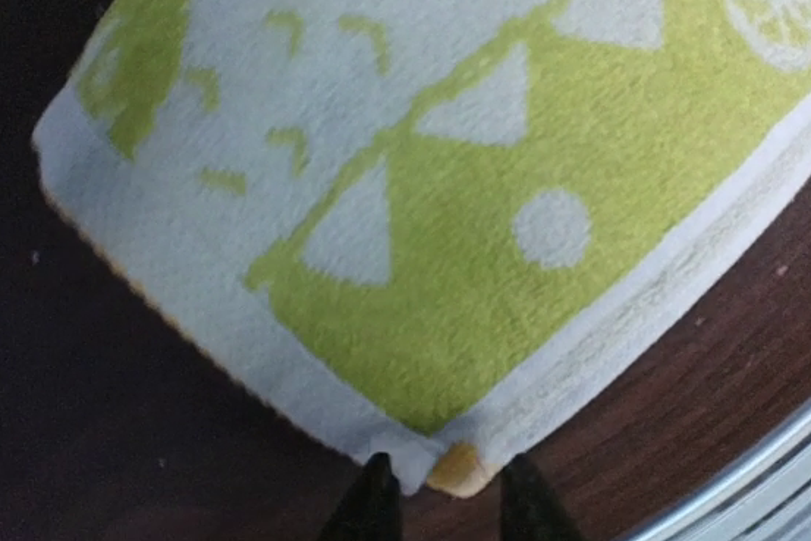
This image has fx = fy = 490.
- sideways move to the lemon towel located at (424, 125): 0.5 cm left
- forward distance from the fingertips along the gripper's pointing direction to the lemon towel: 2.2 cm
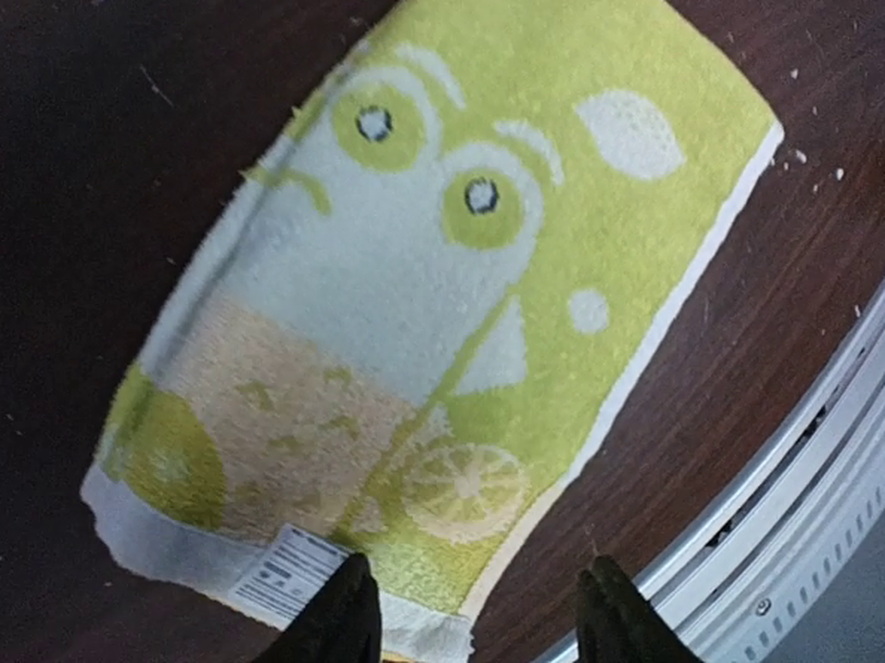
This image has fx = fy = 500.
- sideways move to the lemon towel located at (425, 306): 1.4 cm left
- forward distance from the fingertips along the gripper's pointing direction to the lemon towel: 5.8 cm
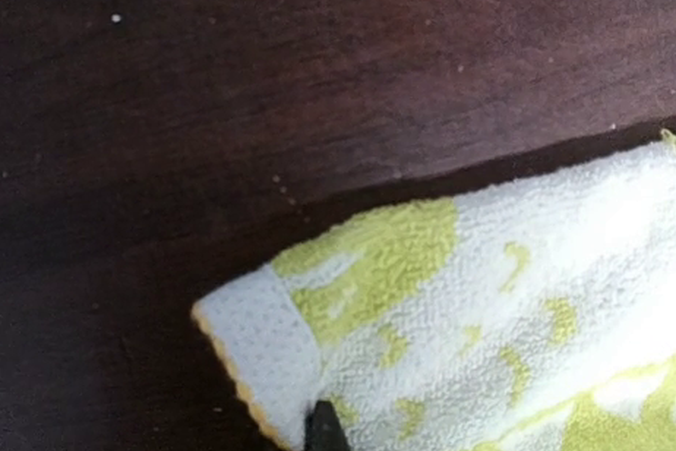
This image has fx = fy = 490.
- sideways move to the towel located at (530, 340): 4.8 cm right
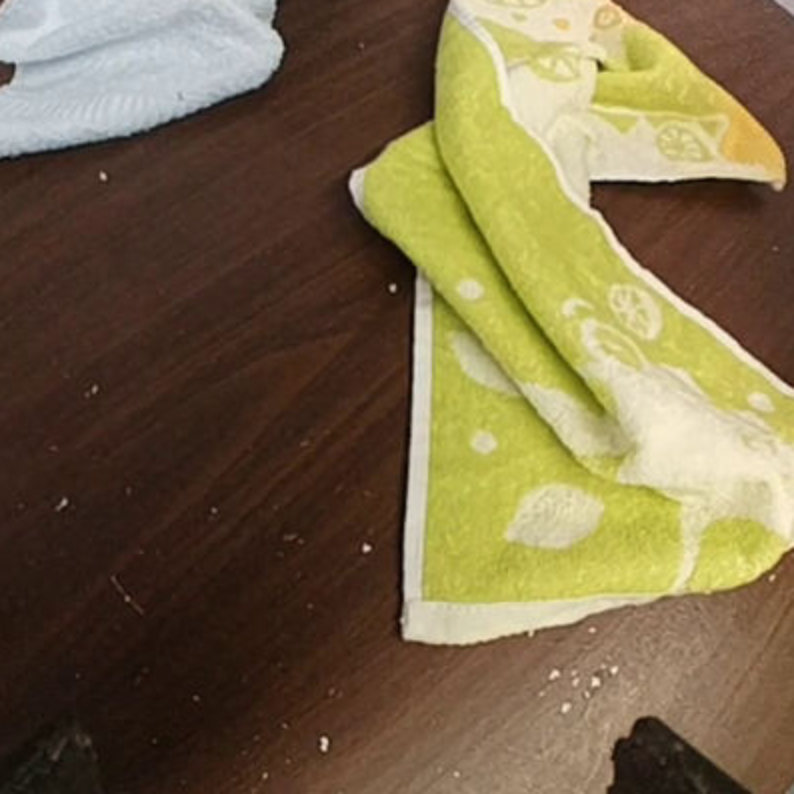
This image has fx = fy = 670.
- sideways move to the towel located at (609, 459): 9.3 cm right
